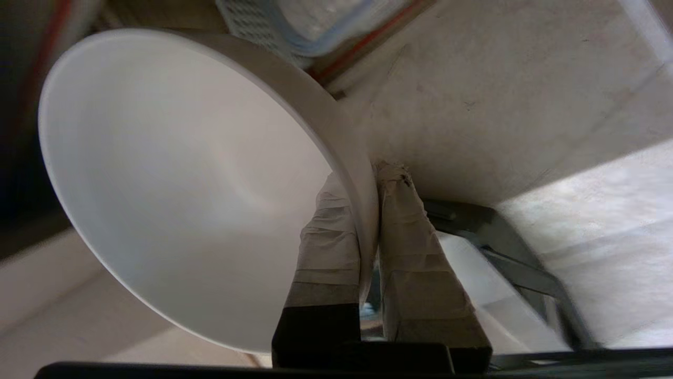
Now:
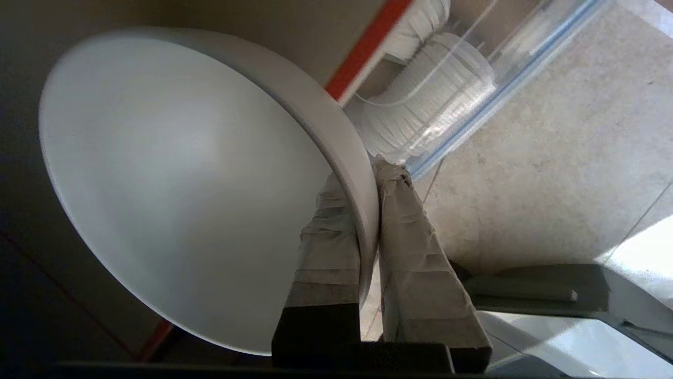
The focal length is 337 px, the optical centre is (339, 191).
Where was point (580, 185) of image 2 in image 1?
[500, 132]
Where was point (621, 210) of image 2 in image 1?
[528, 163]
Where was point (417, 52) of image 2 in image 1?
out of view
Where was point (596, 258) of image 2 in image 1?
[495, 205]
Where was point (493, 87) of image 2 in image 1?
out of view
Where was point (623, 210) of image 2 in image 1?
[529, 164]
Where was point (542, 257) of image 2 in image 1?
[450, 196]
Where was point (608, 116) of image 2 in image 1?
[542, 67]
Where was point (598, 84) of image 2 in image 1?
[541, 31]
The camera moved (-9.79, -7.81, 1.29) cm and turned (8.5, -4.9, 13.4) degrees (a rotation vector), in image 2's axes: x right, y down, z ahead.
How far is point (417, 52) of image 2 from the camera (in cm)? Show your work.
In image 1: out of view, so can't triangulate
Depth by eye ~ 33.9 cm
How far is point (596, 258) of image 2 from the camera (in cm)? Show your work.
In image 1: (495, 205)
Lens distortion: small
Without the rotation = (495, 205) rotated by (-8.5, 4.9, -13.4) degrees = (538, 215)
Disparity in x = 538 - 596 = -58 px
Pixels from centre = 538 - 339 = 199 px
Depth = (focal length * move right - pixels from centre * move ahead) / disparity = (337 * (-9.79) - 199 * 1.29) / (-58) = (-3299.23 - 256.71) / (-58) = -3555.94 / (-58) = 61.3 cm
